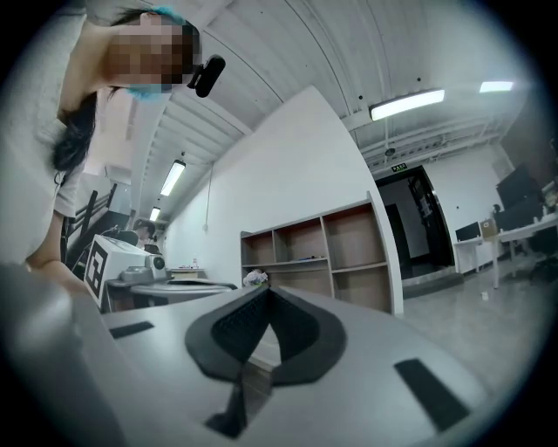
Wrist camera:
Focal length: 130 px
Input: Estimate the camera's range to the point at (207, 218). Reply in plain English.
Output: From the viewpoint of this photo, the point at (207, 218) is 71.2 inches away.
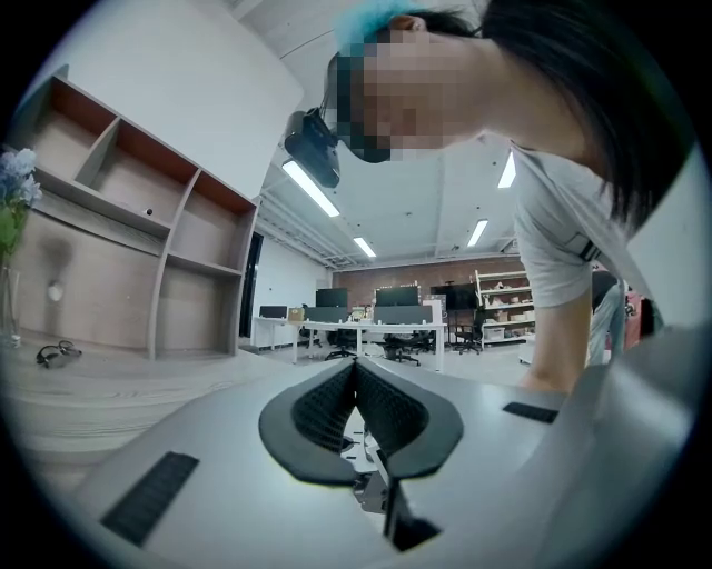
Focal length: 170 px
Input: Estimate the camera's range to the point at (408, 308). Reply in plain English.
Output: From the viewpoint of this photo, the point at (408, 308) is 88.2 inches away.
